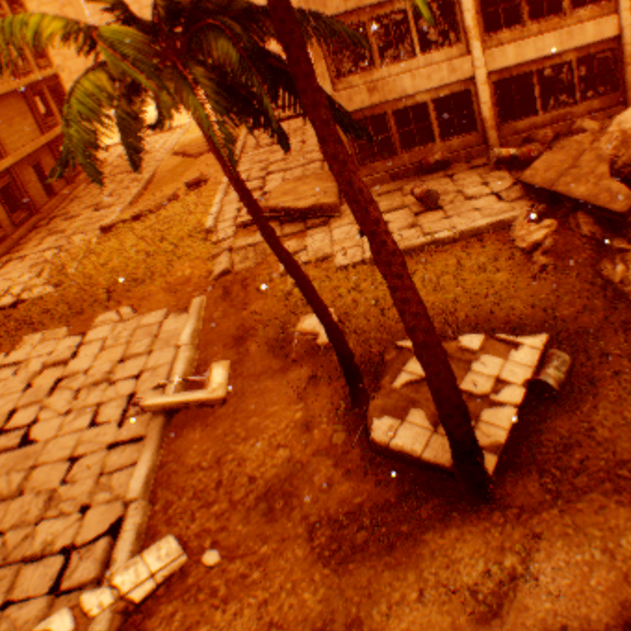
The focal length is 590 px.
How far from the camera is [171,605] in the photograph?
9951 mm

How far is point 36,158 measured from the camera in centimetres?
3250

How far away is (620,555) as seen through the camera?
7.74m

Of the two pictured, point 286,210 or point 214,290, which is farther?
point 286,210

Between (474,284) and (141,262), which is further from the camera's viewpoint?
(141,262)

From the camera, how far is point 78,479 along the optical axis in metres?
13.1

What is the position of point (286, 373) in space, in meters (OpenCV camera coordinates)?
(-0.59, 1.23, 14.18)

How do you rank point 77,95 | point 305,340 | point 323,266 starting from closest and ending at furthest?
point 77,95 → point 305,340 → point 323,266

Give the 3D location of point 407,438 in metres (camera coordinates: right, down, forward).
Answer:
(1.55, 1.94, 10.01)

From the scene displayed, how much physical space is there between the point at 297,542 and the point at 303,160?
18516mm

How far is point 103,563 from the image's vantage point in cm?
1098

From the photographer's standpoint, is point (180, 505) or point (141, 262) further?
point (141, 262)

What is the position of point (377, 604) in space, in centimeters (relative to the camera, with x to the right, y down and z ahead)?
(87, 369, 840)

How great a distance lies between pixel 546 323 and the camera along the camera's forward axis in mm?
12283

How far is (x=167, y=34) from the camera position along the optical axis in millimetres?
7594

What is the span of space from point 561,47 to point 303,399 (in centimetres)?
1412

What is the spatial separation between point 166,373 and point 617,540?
35.3 feet

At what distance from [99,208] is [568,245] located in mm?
23438

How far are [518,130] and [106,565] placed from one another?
1682cm

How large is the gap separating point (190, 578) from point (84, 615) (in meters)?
1.57

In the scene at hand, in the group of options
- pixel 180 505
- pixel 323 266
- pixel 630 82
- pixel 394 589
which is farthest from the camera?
pixel 630 82

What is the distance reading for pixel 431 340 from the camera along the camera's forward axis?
818 centimetres

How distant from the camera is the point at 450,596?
814 cm
